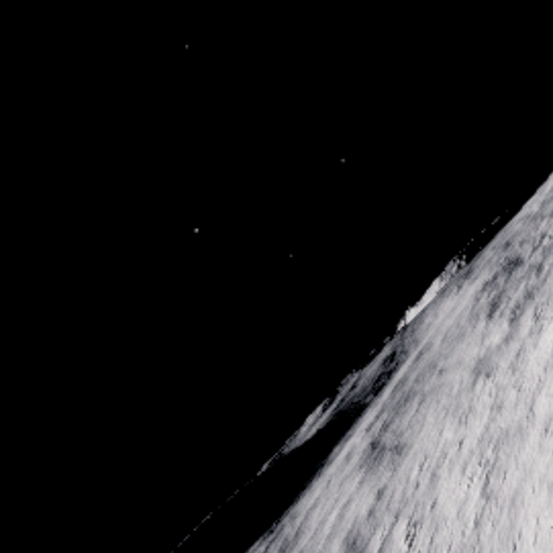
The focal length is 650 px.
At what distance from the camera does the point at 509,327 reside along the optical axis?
32694mm

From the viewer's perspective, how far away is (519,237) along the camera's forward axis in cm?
6263

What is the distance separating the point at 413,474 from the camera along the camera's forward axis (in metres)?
30.7

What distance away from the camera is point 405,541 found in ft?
80.0

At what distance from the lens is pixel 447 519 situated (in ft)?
68.3

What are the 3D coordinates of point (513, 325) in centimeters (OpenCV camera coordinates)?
(1209, 245, 3196)

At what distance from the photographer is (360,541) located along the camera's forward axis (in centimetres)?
3192

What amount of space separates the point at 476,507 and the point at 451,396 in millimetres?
16516

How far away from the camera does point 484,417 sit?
24.8 meters

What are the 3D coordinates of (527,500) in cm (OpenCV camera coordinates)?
(613, 542, 1451)

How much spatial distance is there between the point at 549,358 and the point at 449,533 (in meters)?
6.83

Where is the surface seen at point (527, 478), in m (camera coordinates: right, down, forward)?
(6.50, 5.18, 15.51)

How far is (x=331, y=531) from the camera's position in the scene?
40.7m

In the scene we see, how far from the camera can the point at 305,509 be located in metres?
59.4
